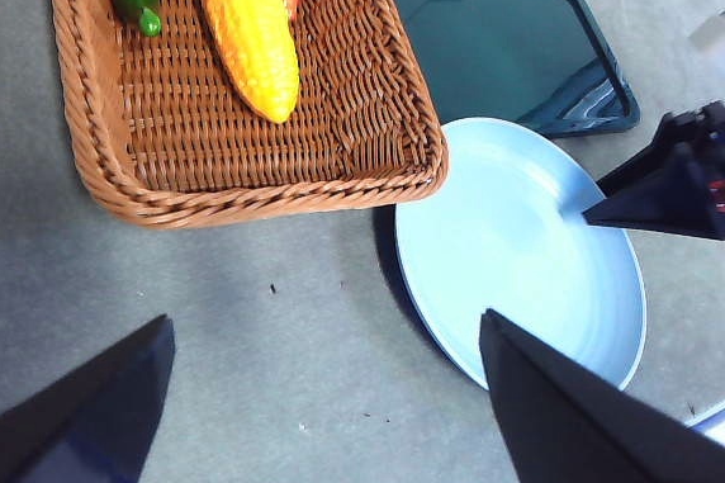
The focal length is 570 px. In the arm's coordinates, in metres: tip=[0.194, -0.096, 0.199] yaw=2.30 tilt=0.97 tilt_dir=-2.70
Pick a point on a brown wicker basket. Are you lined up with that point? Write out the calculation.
Brown wicker basket: at (382, 100)
Where the gripper would land, going straight down: (180, 447)
Gap right in the image ≈ 0.088 m
Gap up in the image ≈ 0.191 m
Image right, in the arm's axes = (cos(yaw), sin(yaw)) = (cos(2.30), sin(2.30)) = (-0.666, 0.746)
Image up, in the arm's axes = (-sin(yaw), cos(yaw)) = (-0.746, -0.666)
Move = gap right × image right + gap up × image up = 0.088 × (-0.666, 0.746) + 0.191 × (-0.746, -0.666) = (-0.201, -0.062) m
New position = tip + move = (0.194, -0.096) + (-0.201, -0.062) = (-0.007, -0.158) m
Distance to move = √((-0.201)² + (-0.062)²) = 0.210 m
Lined up (within 0.02 m)? 0.210 ≥ 0.02, so no
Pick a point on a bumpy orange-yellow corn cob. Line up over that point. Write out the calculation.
Bumpy orange-yellow corn cob: at (246, 9)
Where the gripper would land, going straight down: (180, 447)
Gap right in the image ≈ -0.004 m
Gap up in the image ≈ 0.217 m
Image right, in the arm's axes = (cos(yaw), sin(yaw)) = (cos(2.30), sin(2.30)) = (-0.666, 0.746)
Image up, in the arm's axes = (-sin(yaw), cos(yaw)) = (-0.746, -0.666)
Move = gap right × image right + gap up × image up = -0.004 × (-0.666, 0.746) + 0.217 × (-0.746, -0.666) = (-0.159, -0.148) m
New position = tip + move = (0.194, -0.096) + (-0.159, -0.148) = (0.035, -0.244) m
Distance to move = √((-0.159)² + (-0.148)²) = 0.217 m
Already lined up (within 0.02 m)? 0.217 ≥ 0.02, so no
